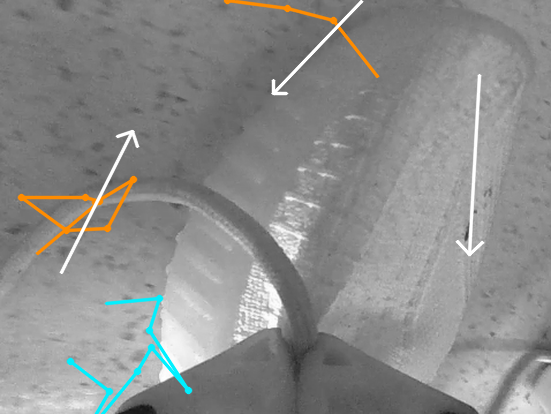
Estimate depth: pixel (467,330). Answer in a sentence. That's 17.6cm.
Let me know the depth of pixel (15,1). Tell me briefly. 9.4cm from the camera.
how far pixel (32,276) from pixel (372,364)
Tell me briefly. Just about 8.3cm.
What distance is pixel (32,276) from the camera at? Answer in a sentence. The depth is 10.9cm.
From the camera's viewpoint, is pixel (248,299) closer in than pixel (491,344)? Yep
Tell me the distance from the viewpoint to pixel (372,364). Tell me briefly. Looks like 7.6cm.
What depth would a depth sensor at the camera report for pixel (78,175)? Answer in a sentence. Pixel (78,175) sits about 10.7cm away.
